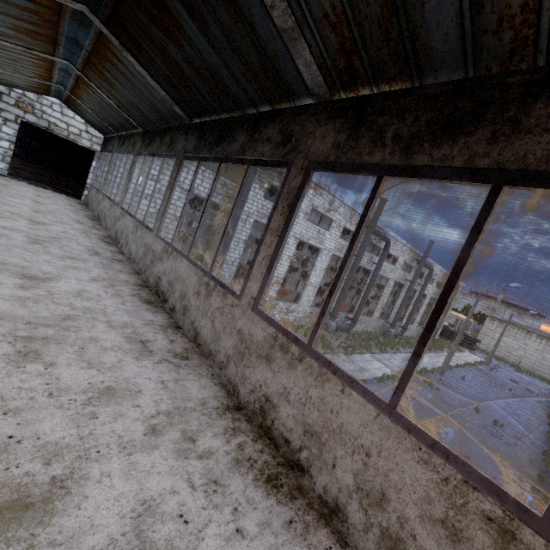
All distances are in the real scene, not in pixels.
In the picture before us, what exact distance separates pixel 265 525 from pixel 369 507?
0.62 m

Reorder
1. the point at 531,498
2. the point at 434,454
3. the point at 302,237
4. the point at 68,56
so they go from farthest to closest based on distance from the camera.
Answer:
the point at 302,237, the point at 531,498, the point at 68,56, the point at 434,454

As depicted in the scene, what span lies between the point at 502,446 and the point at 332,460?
2075 centimetres

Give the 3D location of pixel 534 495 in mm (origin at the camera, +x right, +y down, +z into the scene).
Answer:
(11440, 9700, 12102)

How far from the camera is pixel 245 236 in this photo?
58.4 feet

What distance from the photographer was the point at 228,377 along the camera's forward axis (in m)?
2.79

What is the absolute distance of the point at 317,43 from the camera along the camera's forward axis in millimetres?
2111

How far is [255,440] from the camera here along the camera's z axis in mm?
2205

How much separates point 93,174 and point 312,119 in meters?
12.6

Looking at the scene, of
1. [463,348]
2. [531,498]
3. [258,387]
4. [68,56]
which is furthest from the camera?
[463,348]

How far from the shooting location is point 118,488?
1.48 m

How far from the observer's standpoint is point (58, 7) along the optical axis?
12.2 feet

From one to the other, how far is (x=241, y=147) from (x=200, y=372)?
270cm

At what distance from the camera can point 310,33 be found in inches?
81.5

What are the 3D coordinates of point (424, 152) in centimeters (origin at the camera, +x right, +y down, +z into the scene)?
(98, -80, 180)

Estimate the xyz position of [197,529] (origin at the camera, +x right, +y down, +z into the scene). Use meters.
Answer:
(-0.41, 1.33, 1.43)

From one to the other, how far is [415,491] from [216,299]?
7.88ft

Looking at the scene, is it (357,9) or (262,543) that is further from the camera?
(357,9)

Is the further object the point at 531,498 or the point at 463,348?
the point at 463,348

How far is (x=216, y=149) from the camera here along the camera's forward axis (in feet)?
13.0

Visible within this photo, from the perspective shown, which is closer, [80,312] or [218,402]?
[218,402]

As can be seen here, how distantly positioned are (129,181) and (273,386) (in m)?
7.06

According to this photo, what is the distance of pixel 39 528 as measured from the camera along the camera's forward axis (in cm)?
121
